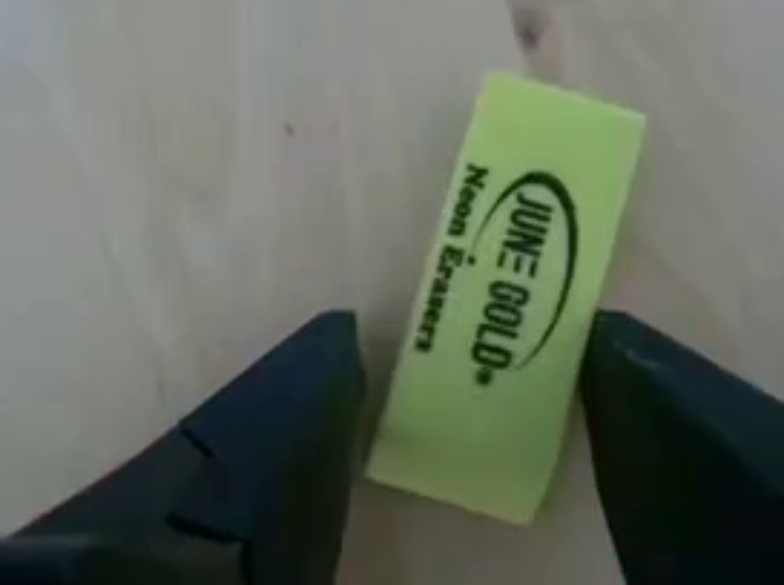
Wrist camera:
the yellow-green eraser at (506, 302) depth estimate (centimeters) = 10
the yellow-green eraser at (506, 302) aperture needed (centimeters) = 2
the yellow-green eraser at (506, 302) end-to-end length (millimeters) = 48
